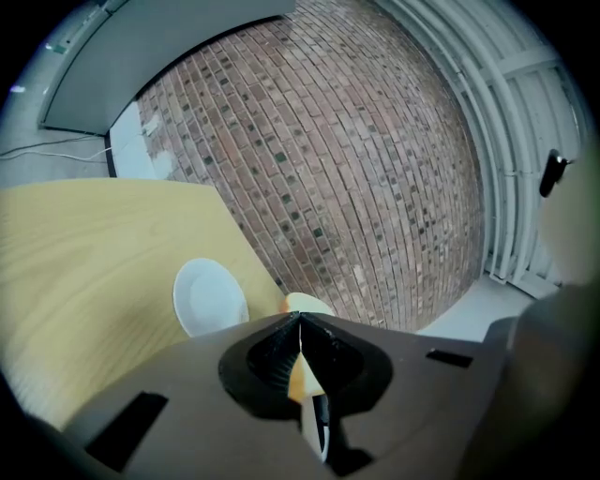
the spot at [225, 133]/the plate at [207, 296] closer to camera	The plate at [207, 296].
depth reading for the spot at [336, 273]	764 millimetres.
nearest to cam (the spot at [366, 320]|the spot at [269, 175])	The spot at [269, 175].
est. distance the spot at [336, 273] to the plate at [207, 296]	669 millimetres.
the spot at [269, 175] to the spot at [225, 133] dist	313 millimetres.
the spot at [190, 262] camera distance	197 millimetres.
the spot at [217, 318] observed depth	198 millimetres.
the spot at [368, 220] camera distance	696 millimetres.
